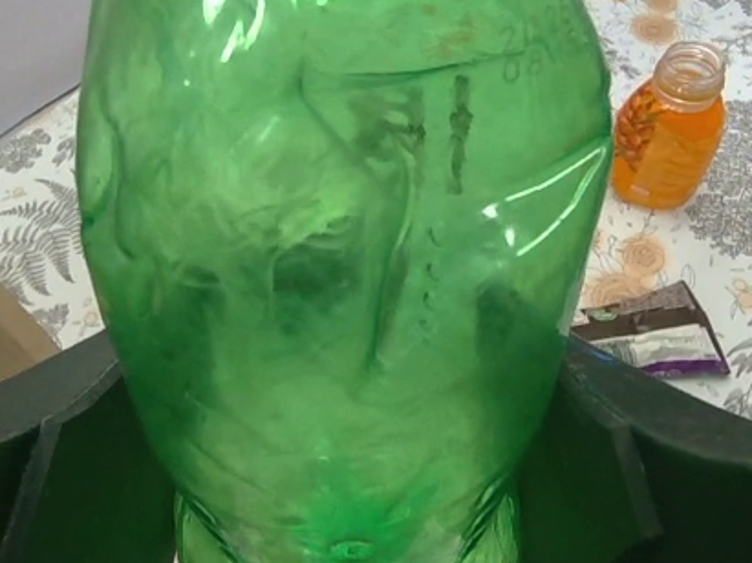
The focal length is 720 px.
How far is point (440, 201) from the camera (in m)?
0.068
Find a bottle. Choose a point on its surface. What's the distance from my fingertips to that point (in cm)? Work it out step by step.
Where the fingertips would meet: pixel (344, 296), depth: about 14.9 cm
Bottle: pixel (348, 148), depth: about 6.4 cm
Forward = object depth - fingertip depth = 6.4 - 14.9 = -8.5 cm
Right of the fingertips: about 0.1 cm
Down from the fingertips: about -2.3 cm
Total distance = sqrt(forward^2 + right^2 + down^2) = sqrt((-8.5)^2 + 0.1^2 + (-2.3)^2) = 8.8 cm
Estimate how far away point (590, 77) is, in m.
0.077
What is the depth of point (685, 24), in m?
0.617
